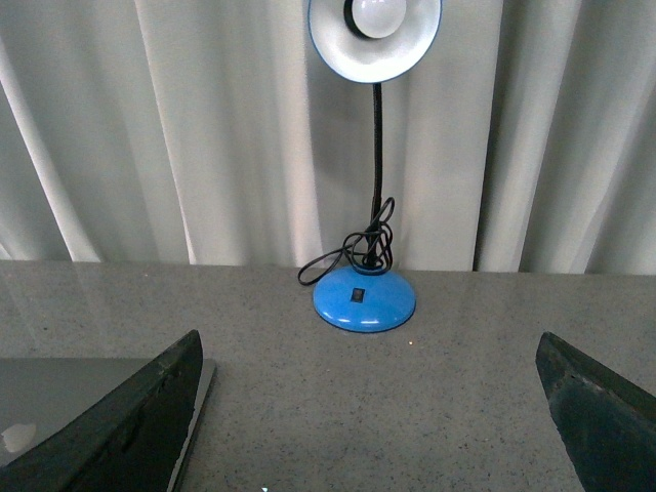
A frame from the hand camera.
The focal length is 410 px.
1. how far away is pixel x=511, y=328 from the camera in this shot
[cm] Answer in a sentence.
The estimated depth of pixel x=511, y=328 from the camera is 51.4 cm.
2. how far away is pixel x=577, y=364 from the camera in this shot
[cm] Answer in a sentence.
The estimated depth of pixel x=577, y=364 from the camera is 8.7 cm.
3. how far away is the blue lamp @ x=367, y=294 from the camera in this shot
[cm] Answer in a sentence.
The estimated depth of the blue lamp @ x=367, y=294 from the camera is 52.7 cm.
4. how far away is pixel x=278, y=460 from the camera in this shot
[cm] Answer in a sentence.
The estimated depth of pixel x=278, y=460 from the camera is 36.0 cm.
